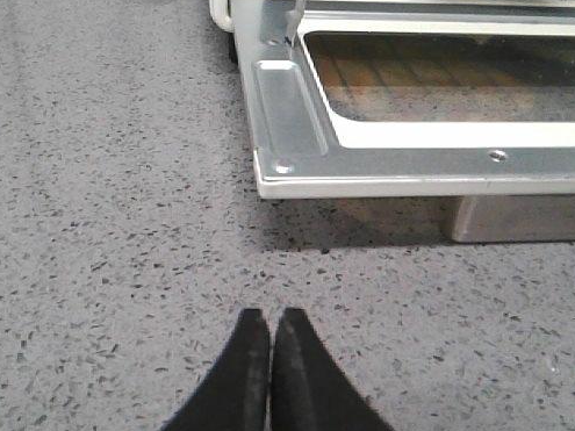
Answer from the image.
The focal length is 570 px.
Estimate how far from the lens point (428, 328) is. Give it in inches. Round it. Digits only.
7
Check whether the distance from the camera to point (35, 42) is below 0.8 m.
yes
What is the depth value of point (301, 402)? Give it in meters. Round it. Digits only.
0.08
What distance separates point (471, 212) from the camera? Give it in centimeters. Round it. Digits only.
20
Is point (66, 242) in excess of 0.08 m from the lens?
yes
